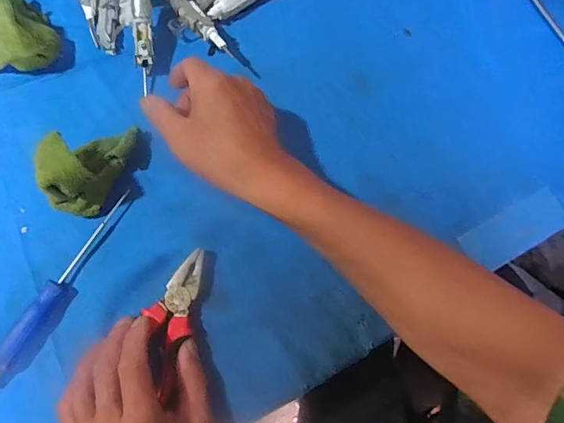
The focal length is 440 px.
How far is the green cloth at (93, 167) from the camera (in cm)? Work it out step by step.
Edge pixels: (34, 152), (134, 152)
Real span ≈ 8.8 cm
Apparent span = 134 - 34 = 100 px
Distance from the camera = focal length · real span / apparent span = 440 · 8.8 / 100 = 38.7 cm
